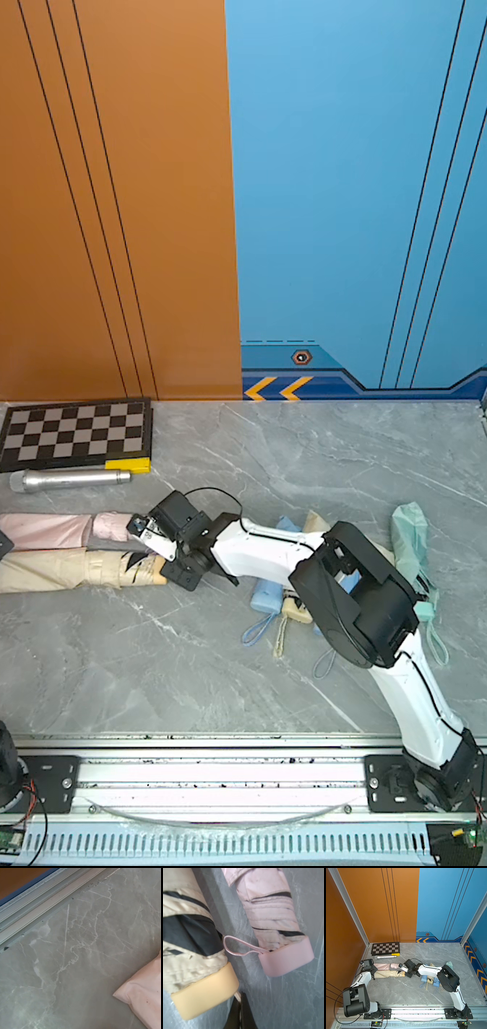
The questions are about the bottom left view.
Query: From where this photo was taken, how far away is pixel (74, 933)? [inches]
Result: 7.1 in.
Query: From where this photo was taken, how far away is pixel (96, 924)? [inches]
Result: 7.2 in.
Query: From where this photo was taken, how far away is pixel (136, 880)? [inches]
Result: 7.7 in.
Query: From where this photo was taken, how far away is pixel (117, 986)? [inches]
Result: 6.3 in.
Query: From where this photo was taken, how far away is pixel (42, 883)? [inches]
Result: 9.8 in.
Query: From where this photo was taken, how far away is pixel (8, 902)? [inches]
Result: 9.7 in.
